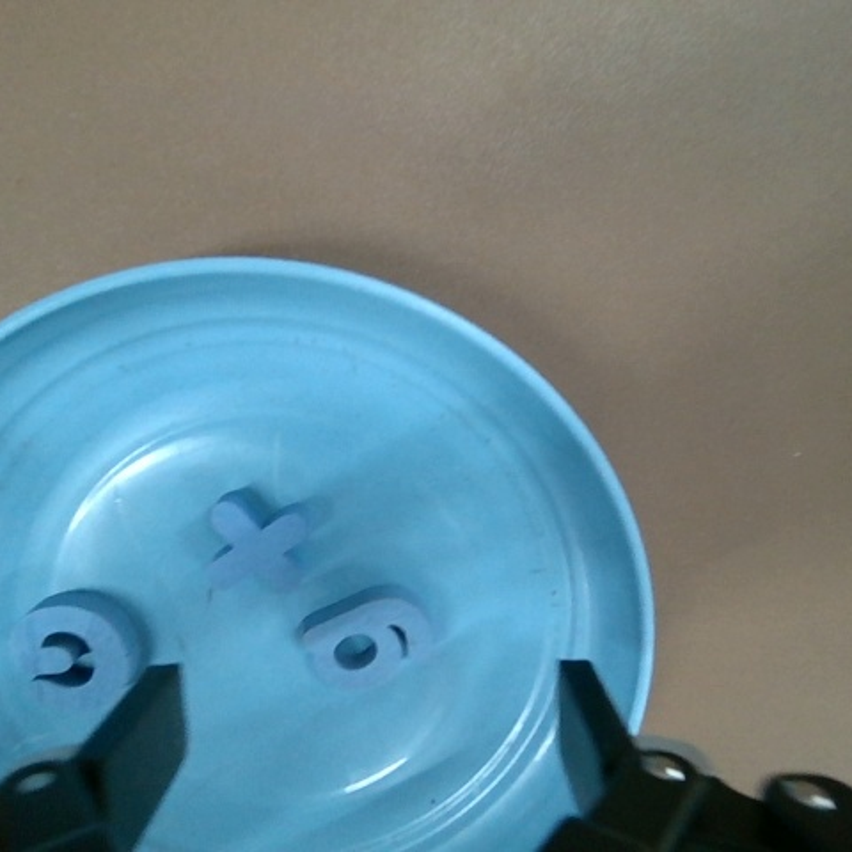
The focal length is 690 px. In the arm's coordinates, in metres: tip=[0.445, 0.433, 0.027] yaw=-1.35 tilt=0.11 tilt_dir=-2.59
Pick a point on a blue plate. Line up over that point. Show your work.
Blue plate: pixel (63, 460)
Spot straight below the gripper: (372, 632)
Error right in the picture ≈ -0.076 m
Error up in the picture ≈ 0.051 m
Picture right, in the arm's axes = (cos(yaw), sin(yaw)) = (cos(-1.35), sin(-1.35)) = (0.219, -0.976)
Picture up, in the arm's axes = (-sin(yaw), cos(yaw)) = (0.976, 0.219)
Move = error right * picture right + error up * picture up = -0.076 * (0.219, -0.976) + 0.051 * (0.976, 0.219) = (0.033, 0.085) m
Goal = tip + move = (0.445, 0.433) + (0.033, 0.085) = (0.478, 0.518) m
Length of the move = sqrt(0.033^2 + 0.085^2) = 0.091 m
Lined up before moving (within 0.02 m)? 0.091 >= 0.02, so no
